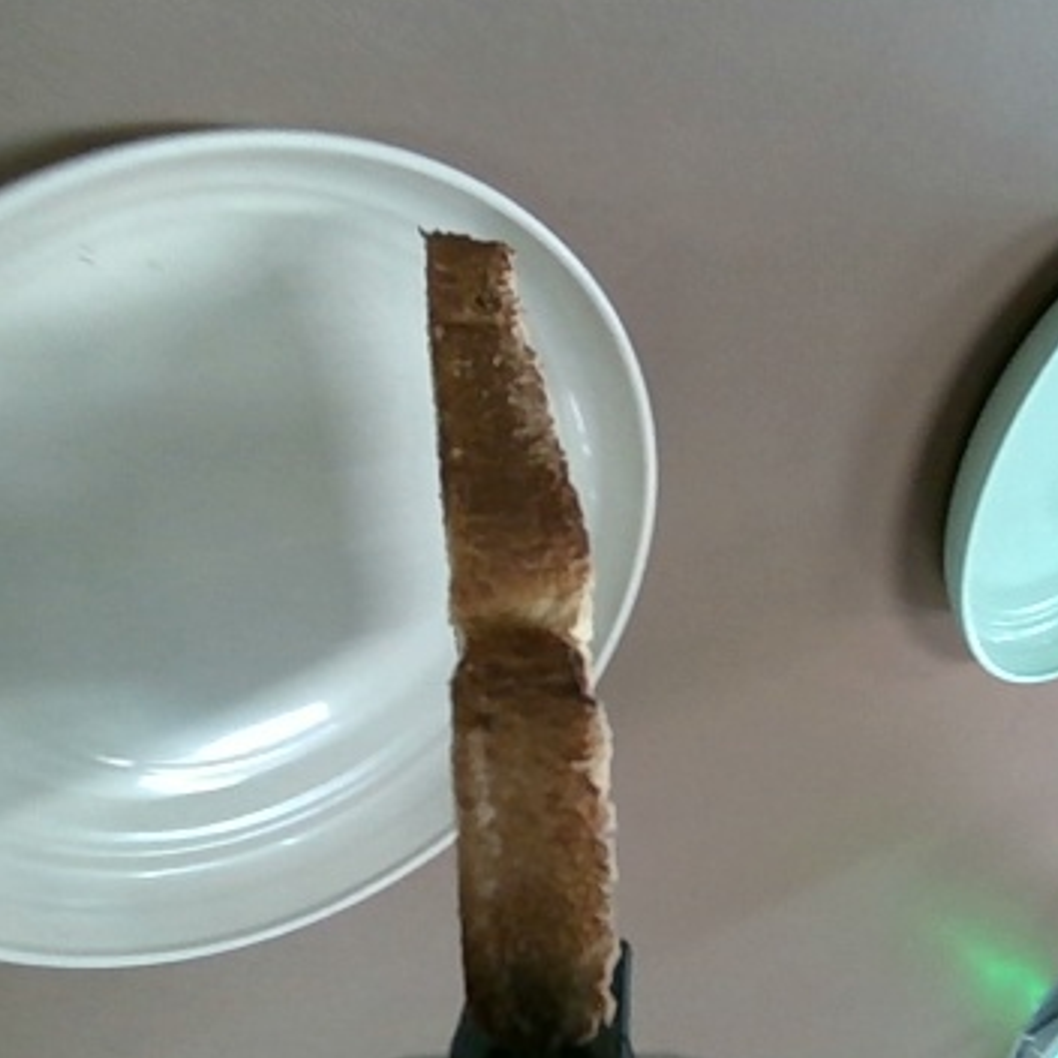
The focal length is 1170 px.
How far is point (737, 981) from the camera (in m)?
0.521
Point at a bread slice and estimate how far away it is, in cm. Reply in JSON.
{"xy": [530, 722], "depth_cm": 12.0}
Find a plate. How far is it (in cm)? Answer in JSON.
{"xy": [73, 638], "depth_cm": 24.4}
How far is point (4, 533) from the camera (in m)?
0.227
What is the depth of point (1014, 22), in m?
0.336
